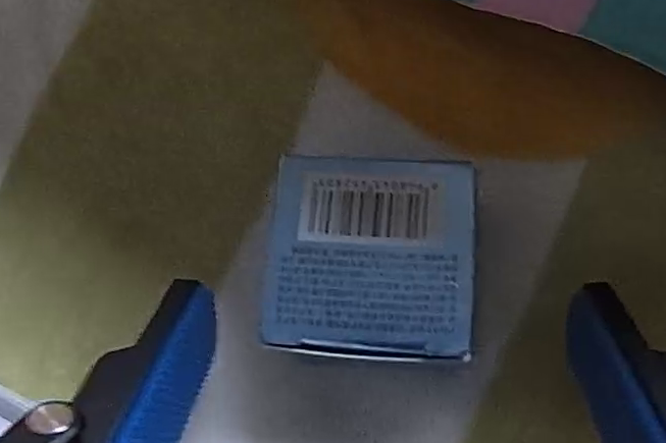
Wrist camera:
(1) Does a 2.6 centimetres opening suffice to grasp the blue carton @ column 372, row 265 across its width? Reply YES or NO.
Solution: NO.
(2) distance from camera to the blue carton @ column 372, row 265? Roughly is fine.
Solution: 11 centimetres.
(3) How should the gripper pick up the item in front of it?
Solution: Close gently on its left and right sides, without crushing it
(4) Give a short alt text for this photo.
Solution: Blue box with barcode on patterned fabric, between gripper fingers
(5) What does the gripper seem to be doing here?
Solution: Lining up to grasp a small box
